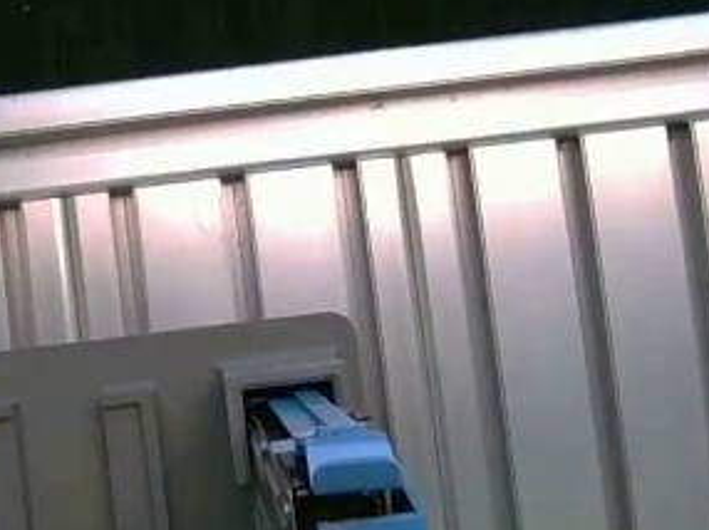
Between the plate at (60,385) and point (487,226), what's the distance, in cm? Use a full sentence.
Measured point to point, the plate at (60,385) and point (487,226) are 15.8 centimetres apart.
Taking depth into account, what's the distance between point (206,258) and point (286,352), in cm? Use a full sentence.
Point (286,352) lies at a distance from point (206,258) of about 4.3 centimetres.
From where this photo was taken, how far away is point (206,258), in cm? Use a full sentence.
Relative to the camera, point (206,258) sits at a depth of 34.1 centimetres.
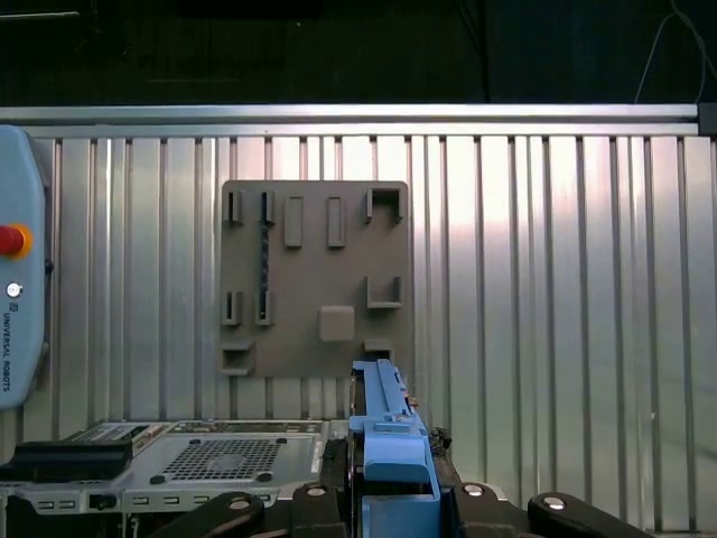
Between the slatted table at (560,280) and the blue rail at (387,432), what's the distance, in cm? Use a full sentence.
Measured point to point, the slatted table at (560,280) and the blue rail at (387,432) are 42.3 centimetres apart.
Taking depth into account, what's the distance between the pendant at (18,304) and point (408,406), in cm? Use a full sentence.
Point (408,406) lies at a distance from the pendant at (18,304) of about 45.2 centimetres.
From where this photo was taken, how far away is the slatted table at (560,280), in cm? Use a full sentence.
Relative to the camera, the slatted table at (560,280) sits at a depth of 50.2 centimetres.
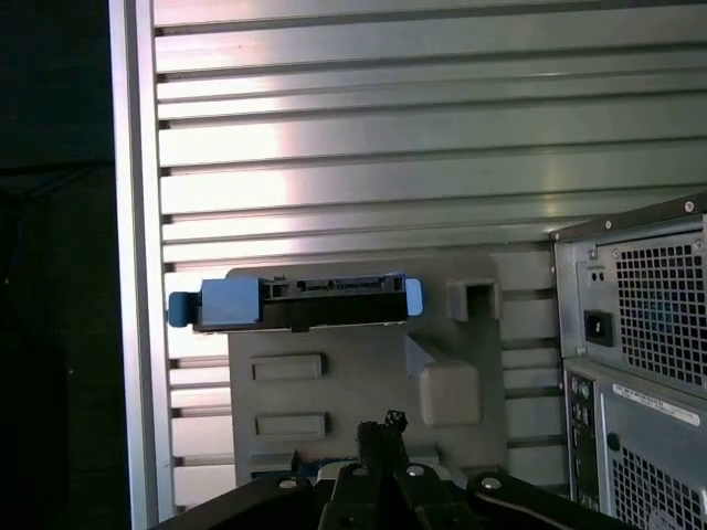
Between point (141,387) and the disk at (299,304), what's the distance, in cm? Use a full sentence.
Measured point to point, point (141,387) and the disk at (299,304) are 22.9 centimetres apart.
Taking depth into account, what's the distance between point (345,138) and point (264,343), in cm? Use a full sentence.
Point (264,343) lies at a distance from point (345,138) of about 17.9 centimetres.
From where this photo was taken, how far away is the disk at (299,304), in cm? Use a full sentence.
Relative to the camera, the disk at (299,304) sits at a depth of 20.3 centimetres.
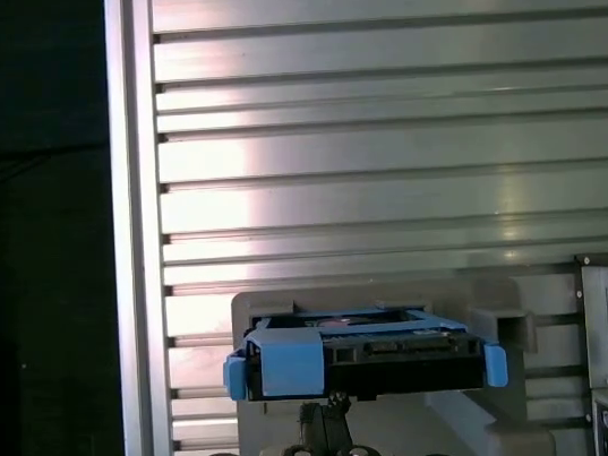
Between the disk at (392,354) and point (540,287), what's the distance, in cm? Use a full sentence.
Measured point to point, the disk at (392,354) and point (540,287) are 21.2 centimetres apart.
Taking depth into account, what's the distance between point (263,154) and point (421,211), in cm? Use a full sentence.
Point (421,211) lies at a distance from point (263,154) of about 13.0 centimetres.
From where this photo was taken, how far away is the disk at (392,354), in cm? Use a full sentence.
Relative to the camera, the disk at (392,354) sits at a depth of 18.9 centimetres.
